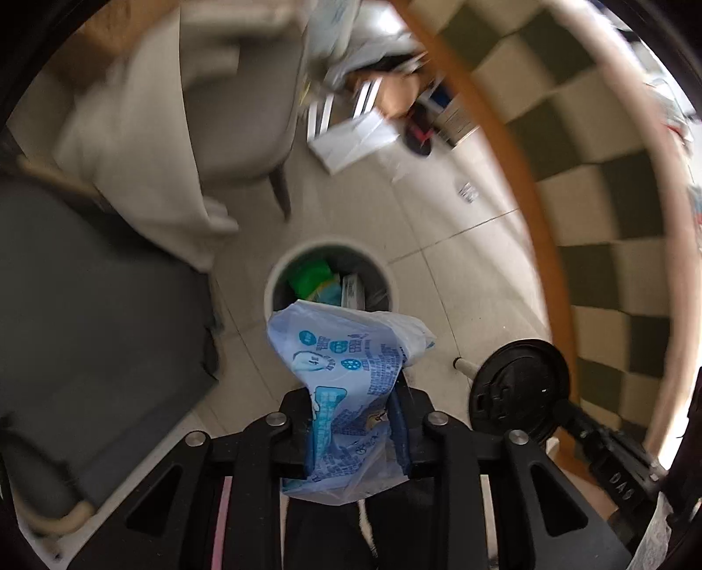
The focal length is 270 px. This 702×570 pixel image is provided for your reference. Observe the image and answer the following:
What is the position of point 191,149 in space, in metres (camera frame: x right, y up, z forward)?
(-0.197, 0.179, 0.252)

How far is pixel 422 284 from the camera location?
78.8 cm

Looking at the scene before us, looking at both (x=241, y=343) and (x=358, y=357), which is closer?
(x=358, y=357)

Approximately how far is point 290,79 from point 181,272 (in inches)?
17.83

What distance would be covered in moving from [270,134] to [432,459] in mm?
369

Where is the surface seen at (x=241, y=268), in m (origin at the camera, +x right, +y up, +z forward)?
(-0.303, 0.076, 0.694)

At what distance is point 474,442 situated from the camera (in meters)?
0.067

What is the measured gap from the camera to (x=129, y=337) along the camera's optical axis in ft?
1.008

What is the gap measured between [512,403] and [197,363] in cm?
62.1

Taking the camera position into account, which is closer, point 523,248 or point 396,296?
point 396,296

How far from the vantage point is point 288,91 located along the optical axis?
0.293 metres

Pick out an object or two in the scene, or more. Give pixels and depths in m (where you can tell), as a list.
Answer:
- crumpled light-blue plastic wrapper [347,347]: 0.093 m
- dark grey cushion [88,316]
- lid [518,386]: 0.203 m
- checkered cloth [592,219]
- round white trash bin [281,281]: 0.489 m

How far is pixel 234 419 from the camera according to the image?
27.37 inches

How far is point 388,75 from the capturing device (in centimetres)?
58.7

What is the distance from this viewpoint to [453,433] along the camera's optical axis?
0.218 ft

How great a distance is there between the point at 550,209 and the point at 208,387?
0.726 metres

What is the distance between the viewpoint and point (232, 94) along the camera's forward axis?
27.8 centimetres

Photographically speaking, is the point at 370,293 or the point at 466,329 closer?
the point at 370,293
